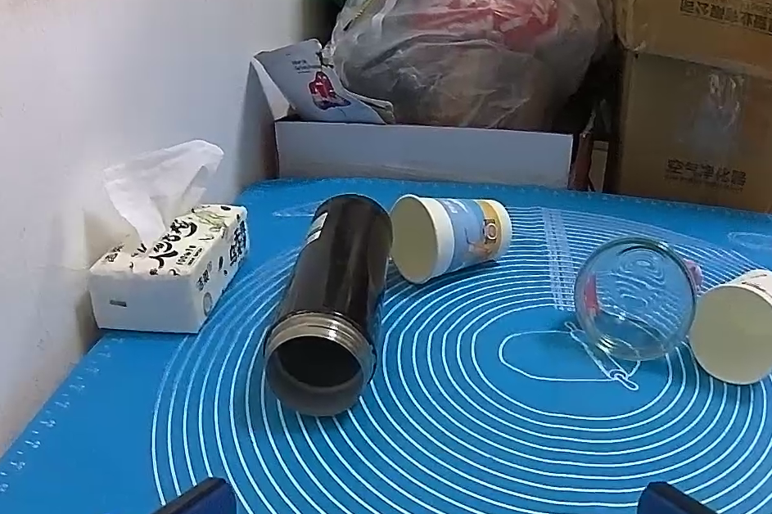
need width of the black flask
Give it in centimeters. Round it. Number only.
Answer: 6
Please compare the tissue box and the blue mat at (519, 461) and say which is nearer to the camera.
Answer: blue mat
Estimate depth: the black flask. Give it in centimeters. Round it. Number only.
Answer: 34
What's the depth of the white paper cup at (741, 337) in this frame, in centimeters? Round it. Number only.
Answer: 37
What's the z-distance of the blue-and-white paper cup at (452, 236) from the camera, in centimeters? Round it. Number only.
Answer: 46
